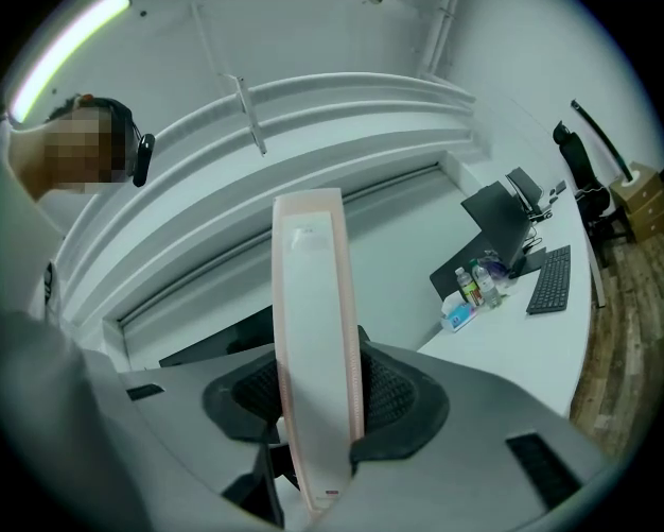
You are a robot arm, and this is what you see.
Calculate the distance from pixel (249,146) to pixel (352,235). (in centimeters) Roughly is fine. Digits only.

86

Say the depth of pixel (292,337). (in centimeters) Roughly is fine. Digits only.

9

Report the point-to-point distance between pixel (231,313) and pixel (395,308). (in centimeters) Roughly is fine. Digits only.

101

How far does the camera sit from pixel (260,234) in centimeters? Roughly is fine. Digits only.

102

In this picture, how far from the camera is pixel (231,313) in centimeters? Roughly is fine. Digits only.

88

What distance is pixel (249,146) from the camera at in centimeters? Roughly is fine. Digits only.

74

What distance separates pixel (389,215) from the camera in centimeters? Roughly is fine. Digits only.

114

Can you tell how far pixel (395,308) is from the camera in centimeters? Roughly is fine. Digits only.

92

